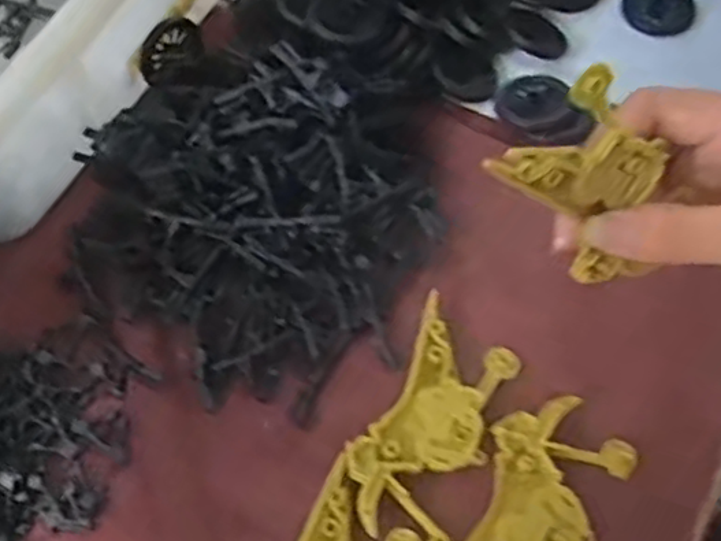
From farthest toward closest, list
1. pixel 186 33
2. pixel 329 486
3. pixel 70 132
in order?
pixel 186 33 > pixel 70 132 > pixel 329 486

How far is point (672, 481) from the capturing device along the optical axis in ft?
1.18

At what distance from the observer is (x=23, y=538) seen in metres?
0.32

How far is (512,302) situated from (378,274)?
64mm

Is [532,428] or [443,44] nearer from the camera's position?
[532,428]

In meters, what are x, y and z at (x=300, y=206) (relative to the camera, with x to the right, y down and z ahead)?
(-0.029, -0.030, 0.383)

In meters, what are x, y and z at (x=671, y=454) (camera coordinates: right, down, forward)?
(0.132, 0.079, 0.365)

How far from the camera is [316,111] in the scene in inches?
14.79

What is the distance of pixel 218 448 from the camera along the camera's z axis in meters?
0.34

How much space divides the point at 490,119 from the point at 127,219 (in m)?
0.19

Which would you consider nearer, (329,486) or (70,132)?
(329,486)

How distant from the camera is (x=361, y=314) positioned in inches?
14.34

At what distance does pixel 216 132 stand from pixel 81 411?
141 mm

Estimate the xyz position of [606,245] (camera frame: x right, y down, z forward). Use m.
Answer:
(0.087, -0.009, 0.301)

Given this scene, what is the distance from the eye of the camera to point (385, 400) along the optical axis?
0.36m

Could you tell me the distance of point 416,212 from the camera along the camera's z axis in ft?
1.25

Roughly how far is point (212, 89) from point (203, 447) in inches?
6.70

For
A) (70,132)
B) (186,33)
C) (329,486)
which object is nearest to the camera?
(329,486)

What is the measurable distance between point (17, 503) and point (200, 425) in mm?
81

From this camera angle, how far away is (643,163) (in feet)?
0.97

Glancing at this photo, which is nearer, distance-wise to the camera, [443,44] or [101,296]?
[101,296]

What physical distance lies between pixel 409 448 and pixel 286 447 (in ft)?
0.17

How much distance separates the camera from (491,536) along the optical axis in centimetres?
32.6
